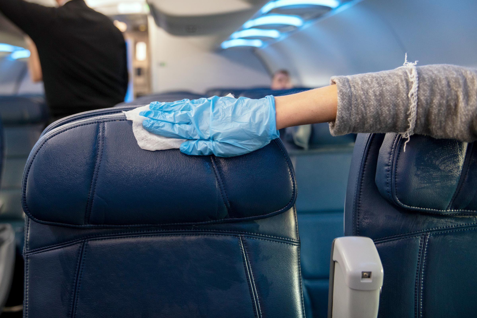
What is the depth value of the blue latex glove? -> 0.674 m
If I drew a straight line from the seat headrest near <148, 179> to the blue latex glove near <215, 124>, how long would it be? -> 0.139 m
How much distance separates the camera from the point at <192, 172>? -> 0.624 m
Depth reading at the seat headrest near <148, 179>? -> 0.618 m
